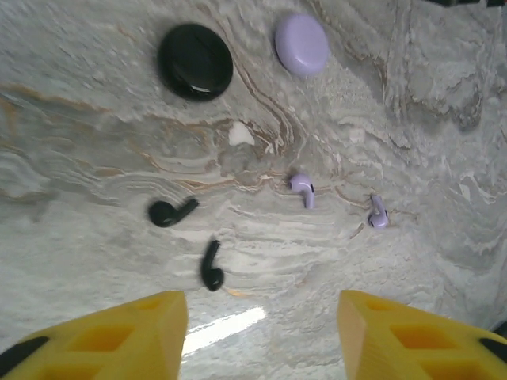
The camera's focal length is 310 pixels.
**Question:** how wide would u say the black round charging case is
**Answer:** roughly 2 inches

